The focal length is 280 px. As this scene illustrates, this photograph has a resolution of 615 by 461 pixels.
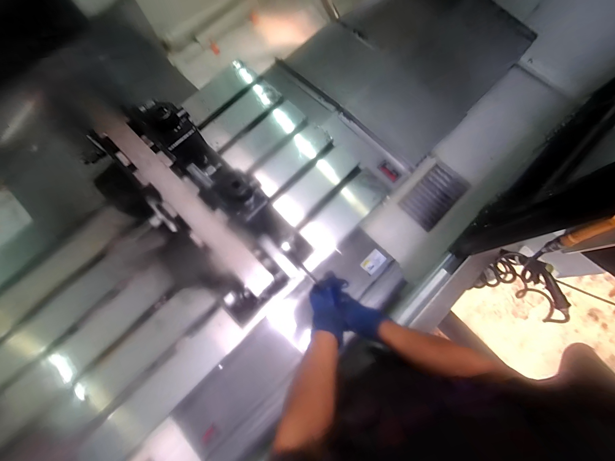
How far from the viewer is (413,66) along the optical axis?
1.177 meters

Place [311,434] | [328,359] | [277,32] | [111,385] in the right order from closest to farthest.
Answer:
[311,434] < [328,359] < [111,385] < [277,32]

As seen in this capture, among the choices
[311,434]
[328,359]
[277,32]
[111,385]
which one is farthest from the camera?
[277,32]

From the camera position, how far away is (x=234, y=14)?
1.551 metres

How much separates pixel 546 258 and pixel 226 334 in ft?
2.819

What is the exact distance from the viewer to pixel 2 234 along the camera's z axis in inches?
55.50

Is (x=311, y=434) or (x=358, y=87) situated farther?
(x=358, y=87)

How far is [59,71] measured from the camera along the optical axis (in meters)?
1.235

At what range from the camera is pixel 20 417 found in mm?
657

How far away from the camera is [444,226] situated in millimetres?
1522

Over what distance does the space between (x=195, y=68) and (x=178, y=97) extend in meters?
0.205

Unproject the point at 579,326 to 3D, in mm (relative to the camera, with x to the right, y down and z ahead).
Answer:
(1517, 538, 1554)

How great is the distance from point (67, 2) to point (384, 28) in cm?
130.0

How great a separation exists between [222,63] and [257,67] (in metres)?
0.211

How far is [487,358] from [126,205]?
2.242 feet

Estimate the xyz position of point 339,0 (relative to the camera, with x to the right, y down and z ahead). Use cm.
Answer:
(18.1, -129.6, 156.7)

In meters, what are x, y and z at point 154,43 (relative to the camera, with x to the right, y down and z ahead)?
(-0.771, -0.945, 1.402)

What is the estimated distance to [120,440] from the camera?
0.609 m

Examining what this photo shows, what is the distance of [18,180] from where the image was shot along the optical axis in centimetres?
119.2

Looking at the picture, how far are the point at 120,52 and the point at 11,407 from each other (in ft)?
4.826

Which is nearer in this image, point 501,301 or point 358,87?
point 358,87

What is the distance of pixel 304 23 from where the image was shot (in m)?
1.714

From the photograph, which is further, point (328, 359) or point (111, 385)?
point (111, 385)
